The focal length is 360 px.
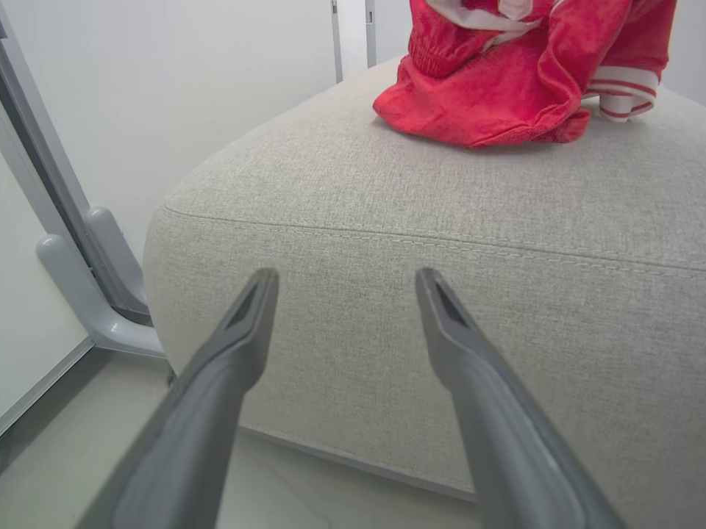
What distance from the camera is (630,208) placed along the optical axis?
0.648 ft

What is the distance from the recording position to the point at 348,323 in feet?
0.78

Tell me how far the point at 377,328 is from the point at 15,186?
483 millimetres

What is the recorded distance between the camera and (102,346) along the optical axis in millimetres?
546

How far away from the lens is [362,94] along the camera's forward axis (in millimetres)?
424

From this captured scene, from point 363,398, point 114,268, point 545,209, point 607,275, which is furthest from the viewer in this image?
point 114,268

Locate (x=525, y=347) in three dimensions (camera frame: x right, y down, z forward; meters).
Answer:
(0.098, 0.047, 0.203)

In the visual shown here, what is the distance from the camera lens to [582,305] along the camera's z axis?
0.19 meters

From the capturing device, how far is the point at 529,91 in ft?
0.78

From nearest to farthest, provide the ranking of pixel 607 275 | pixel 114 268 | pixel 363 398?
pixel 607 275 → pixel 363 398 → pixel 114 268

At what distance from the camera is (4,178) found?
407 millimetres

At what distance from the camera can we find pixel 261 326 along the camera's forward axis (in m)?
0.09

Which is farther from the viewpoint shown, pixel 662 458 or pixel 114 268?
pixel 114 268

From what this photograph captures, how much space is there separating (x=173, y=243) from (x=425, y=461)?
0.26 metres

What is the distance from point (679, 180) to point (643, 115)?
107 millimetres

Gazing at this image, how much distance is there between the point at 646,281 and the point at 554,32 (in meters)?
0.17

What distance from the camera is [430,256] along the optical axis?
0.21m

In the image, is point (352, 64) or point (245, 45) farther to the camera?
point (352, 64)

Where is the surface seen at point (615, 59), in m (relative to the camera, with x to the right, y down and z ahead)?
(0.194, -0.152, 0.250)

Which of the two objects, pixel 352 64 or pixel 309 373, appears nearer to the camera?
pixel 309 373

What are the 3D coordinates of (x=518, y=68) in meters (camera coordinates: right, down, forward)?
(0.116, -0.137, 0.242)

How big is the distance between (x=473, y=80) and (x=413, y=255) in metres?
0.14

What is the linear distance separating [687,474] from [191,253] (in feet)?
1.17
